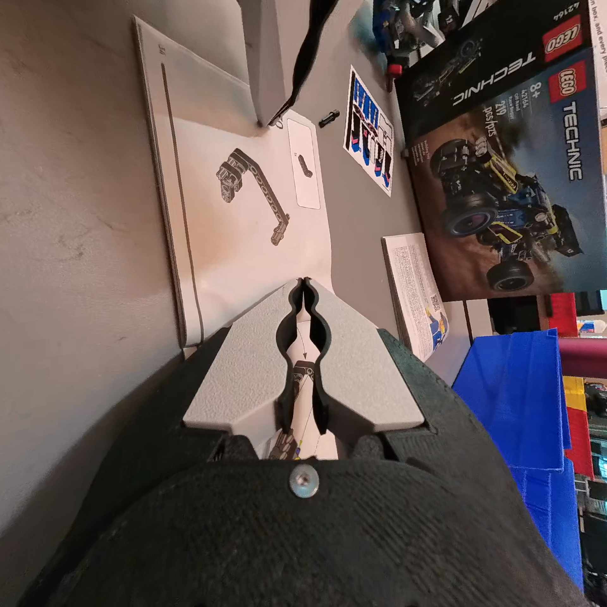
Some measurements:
Of point (455, 158) and point (269, 335), the more remote from the camera is point (455, 158).
Of point (9, 41) and point (453, 83), the more remote from the camera is point (453, 83).
Of point (168, 356) and point (319, 119), the more remote from the camera is point (319, 119).
The distance from point (9, 41) to point (453, 83) is 31 cm.
By my estimate, point (254, 400) is 7 cm from the camera.
